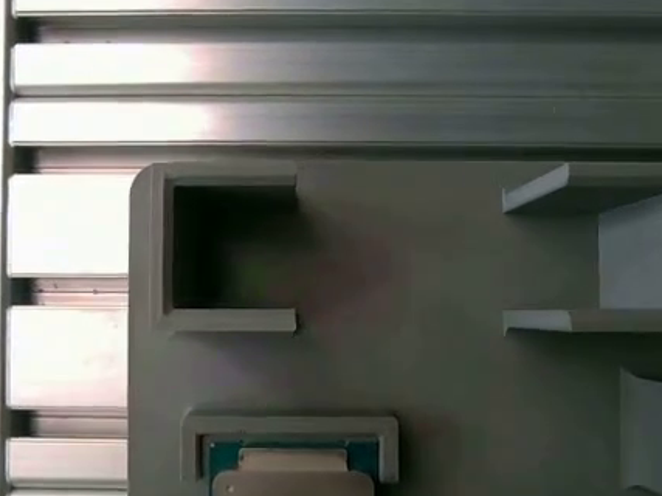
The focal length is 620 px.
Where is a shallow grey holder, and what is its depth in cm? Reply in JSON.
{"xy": [655, 217], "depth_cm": 14.9}
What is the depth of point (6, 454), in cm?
18.6
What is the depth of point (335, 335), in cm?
17.6
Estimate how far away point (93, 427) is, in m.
0.186
